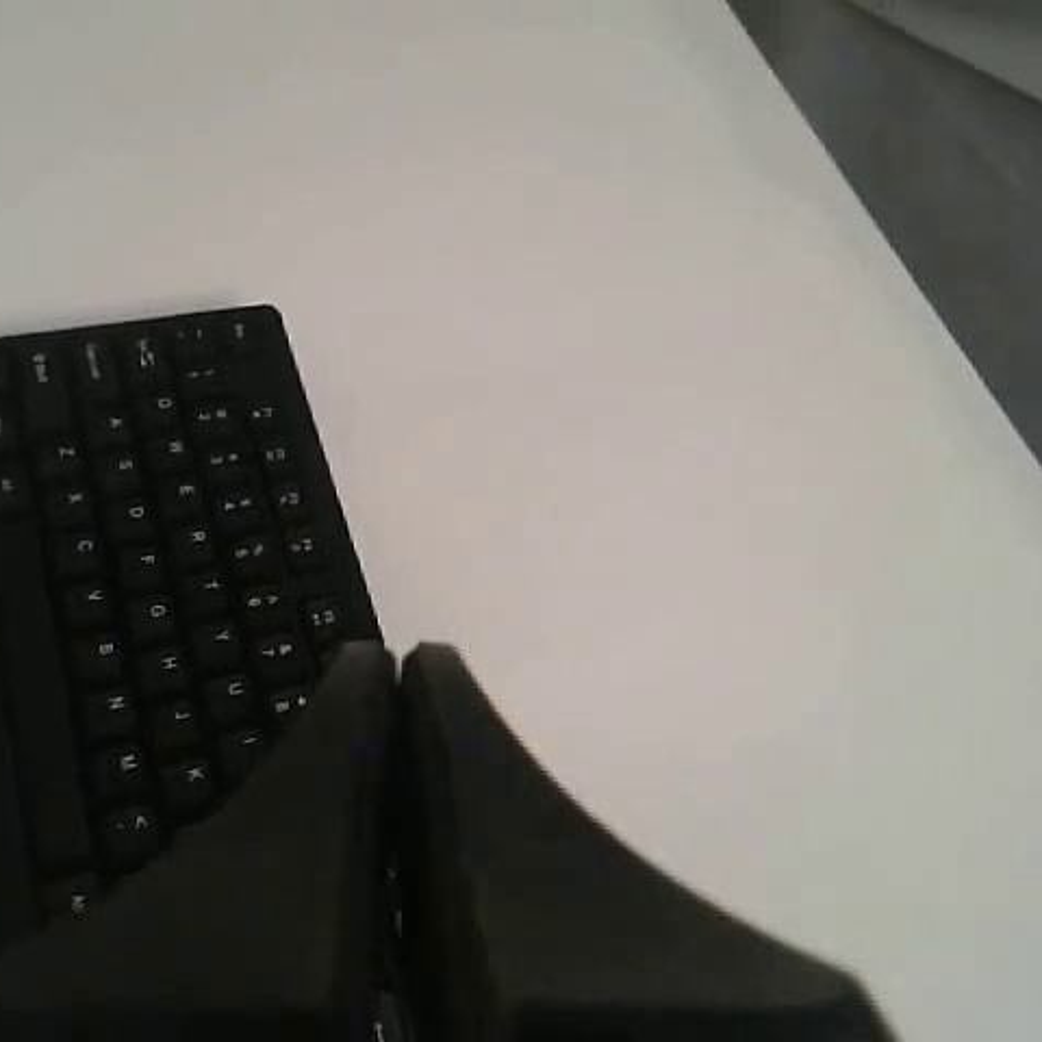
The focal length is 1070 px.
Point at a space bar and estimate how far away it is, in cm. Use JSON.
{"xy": [40, 704], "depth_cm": 34.1}
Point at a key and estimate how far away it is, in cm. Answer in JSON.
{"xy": [107, 715], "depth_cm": 34.3}
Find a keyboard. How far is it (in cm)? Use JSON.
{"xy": [140, 585], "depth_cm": 36.5}
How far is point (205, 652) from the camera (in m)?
0.360
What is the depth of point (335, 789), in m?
0.083
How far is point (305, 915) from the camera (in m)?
0.063
